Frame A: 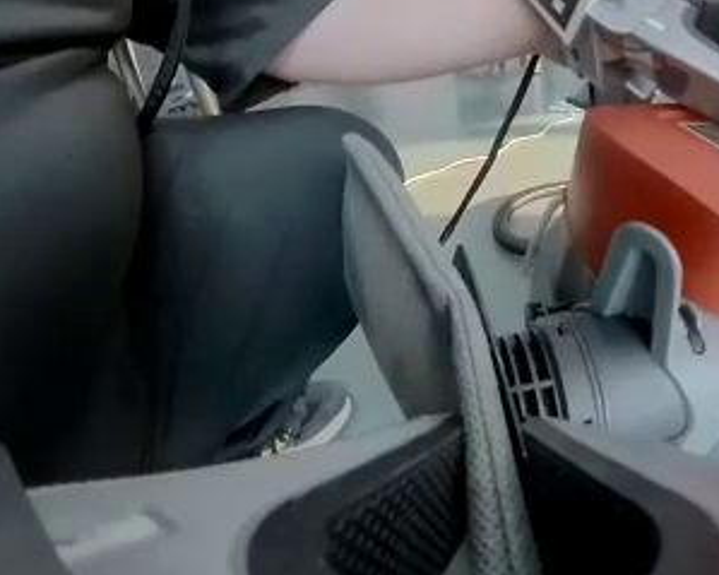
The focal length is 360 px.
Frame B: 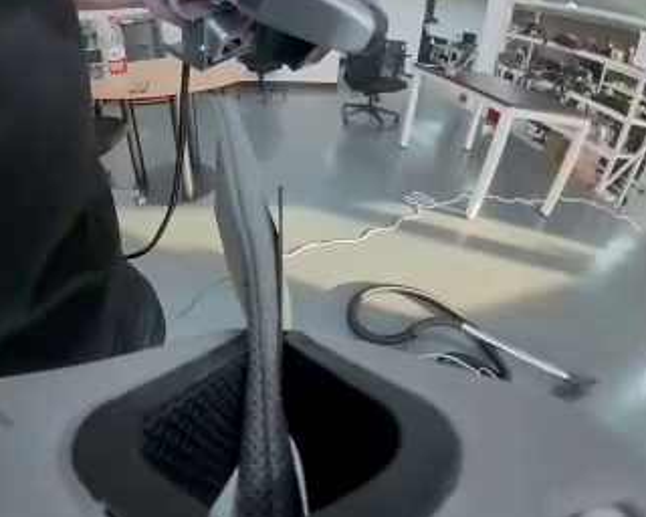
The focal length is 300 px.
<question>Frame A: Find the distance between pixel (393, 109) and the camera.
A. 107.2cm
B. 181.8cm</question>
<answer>B</answer>
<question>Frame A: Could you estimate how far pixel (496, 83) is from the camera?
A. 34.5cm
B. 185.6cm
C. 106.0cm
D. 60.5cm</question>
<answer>B</answer>
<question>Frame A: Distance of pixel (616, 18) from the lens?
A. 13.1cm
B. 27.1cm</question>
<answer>A</answer>
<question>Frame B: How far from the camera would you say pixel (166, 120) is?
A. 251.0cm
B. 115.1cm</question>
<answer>A</answer>
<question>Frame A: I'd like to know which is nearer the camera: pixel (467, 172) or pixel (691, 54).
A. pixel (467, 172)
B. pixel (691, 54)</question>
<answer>B</answer>
